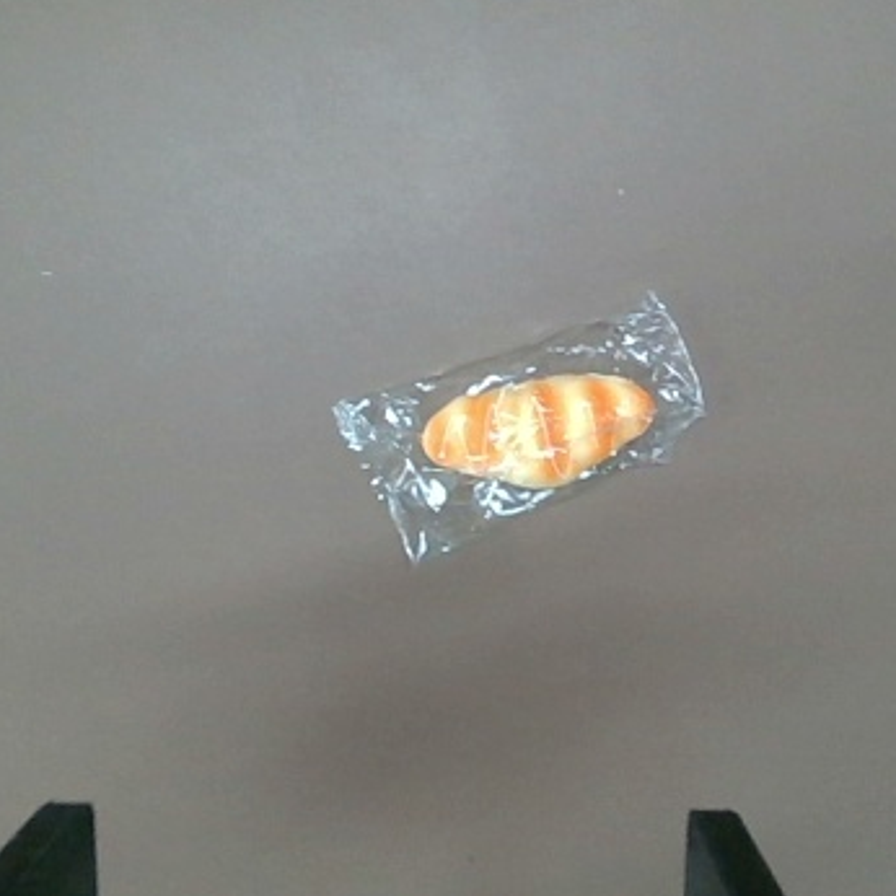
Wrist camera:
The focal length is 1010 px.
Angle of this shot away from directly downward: 7 degrees
